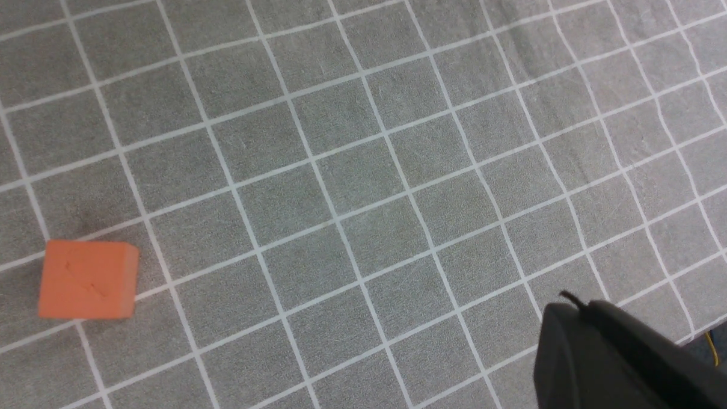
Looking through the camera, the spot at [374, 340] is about 31.2 centimeters away.
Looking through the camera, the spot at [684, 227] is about 37.0 centimeters away.
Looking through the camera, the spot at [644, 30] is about 38.9 centimeters away.
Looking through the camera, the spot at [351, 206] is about 32.2 centimeters away.
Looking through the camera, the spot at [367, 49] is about 34.1 centimeters away.
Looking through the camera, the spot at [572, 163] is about 35.8 centimeters away.
